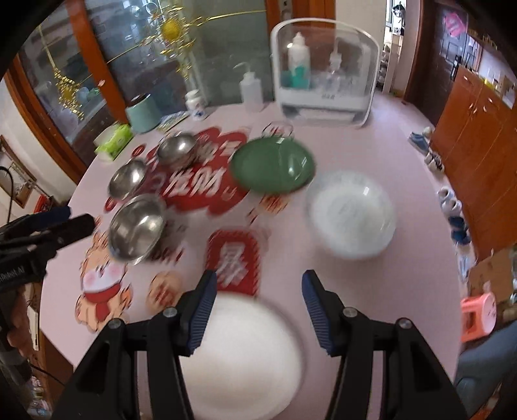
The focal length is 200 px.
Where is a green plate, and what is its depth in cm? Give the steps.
Position in the image: (270, 165)
Edge pixels: (229, 165), (314, 165)
Size in the image = 314 - 229 = 85 px
Physical size ≈ 18.0 cm
Distance from the camera = focal length × physical size / size in the image = 200 × 18.0 / 85 = 42.4 cm
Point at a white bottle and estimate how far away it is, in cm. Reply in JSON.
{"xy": [250, 85], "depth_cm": 46.3}
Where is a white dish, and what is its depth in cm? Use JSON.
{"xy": [351, 213], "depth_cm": 33.6}
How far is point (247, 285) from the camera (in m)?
0.302
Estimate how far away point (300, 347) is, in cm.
24.5
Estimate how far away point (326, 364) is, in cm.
22.6
